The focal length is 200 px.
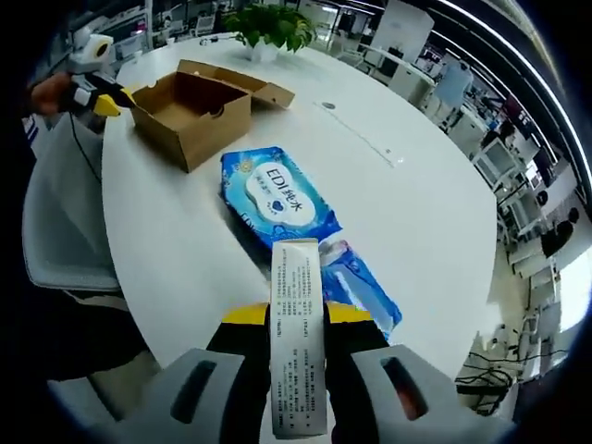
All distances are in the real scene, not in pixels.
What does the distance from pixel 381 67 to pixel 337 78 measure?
414.2cm

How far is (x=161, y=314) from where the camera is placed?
0.603 ft

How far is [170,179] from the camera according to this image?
0.913 ft

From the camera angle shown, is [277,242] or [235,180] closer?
[277,242]

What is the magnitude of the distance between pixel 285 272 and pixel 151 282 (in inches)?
8.73

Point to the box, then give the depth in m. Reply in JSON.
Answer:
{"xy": [190, 106], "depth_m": 0.379}

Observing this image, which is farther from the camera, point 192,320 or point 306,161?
point 306,161

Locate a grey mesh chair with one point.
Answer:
(55, 222)

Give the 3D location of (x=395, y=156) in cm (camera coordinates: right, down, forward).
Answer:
(24.8, -15.6, 42.9)

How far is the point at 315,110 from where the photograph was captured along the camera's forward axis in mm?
456

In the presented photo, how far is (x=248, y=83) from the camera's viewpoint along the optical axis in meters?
0.425

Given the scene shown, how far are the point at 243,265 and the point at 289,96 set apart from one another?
378 millimetres

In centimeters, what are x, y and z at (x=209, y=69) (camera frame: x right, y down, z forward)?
(-26.3, -44.8, 41.3)

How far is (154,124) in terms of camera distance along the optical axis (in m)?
0.241

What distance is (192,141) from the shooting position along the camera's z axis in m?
0.247

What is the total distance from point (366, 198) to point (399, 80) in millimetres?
3075

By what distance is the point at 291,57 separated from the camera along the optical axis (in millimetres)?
710

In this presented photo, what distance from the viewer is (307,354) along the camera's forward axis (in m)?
0.077

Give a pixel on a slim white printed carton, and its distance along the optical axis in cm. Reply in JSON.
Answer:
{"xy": [297, 351], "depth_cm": 7.8}

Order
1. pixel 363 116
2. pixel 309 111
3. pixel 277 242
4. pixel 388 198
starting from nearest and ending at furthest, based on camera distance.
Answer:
pixel 277 242
pixel 388 198
pixel 309 111
pixel 363 116
